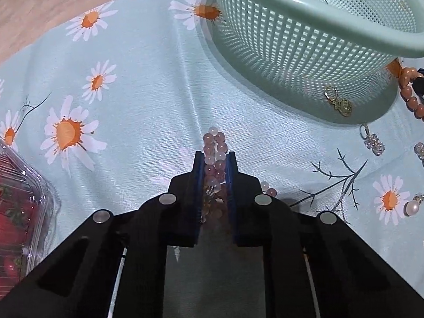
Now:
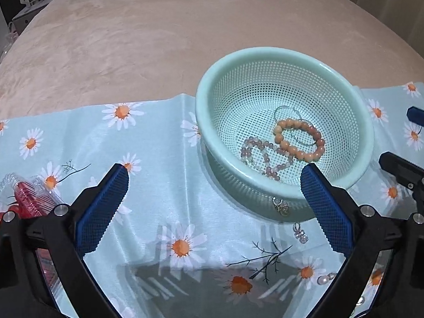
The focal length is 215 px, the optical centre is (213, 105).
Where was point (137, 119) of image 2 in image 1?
[109, 20]
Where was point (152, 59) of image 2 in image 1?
out of view
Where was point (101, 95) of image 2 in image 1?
[66, 16]
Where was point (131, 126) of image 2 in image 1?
[102, 31]
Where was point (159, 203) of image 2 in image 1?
[147, 122]
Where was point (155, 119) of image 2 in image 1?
[133, 15]
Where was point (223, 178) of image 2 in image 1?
[244, 67]
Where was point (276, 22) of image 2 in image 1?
out of view
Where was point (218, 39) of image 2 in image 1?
out of view
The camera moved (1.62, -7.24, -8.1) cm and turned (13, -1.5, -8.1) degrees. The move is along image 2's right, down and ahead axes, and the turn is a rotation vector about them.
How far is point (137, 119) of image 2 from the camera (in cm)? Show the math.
In image 1: (109, 20)
Lens distortion: too large to triangulate
Depth by eye ≈ 28.8 cm
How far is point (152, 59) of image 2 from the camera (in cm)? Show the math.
In image 1: out of view, so can't triangulate
Depth by eye ≈ 38.3 cm
